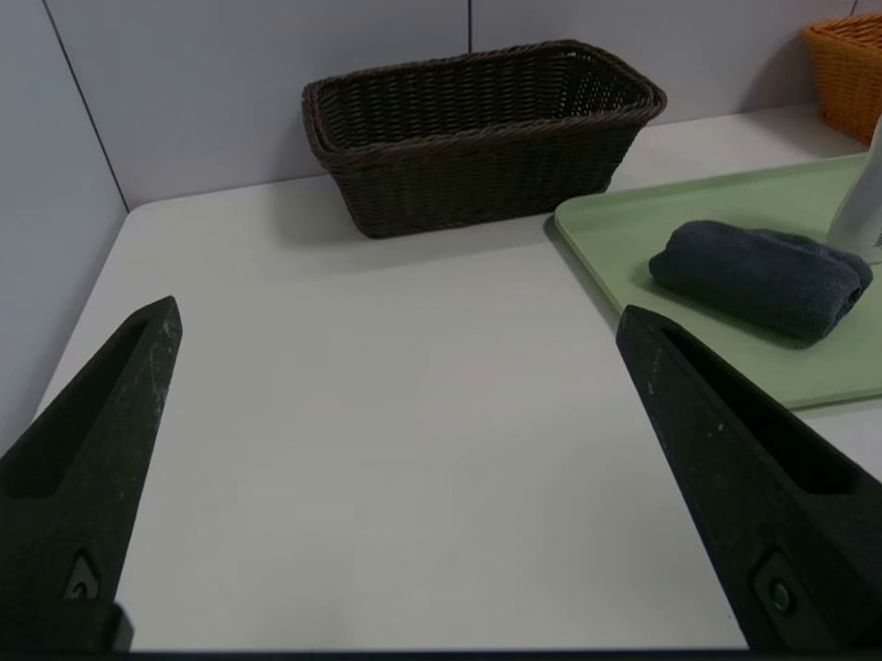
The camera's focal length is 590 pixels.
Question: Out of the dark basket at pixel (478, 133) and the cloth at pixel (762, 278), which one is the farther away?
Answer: dark basket

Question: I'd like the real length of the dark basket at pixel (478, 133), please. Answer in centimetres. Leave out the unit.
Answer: 28.0

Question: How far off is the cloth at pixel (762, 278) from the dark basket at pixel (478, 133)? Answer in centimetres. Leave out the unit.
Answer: 22.2

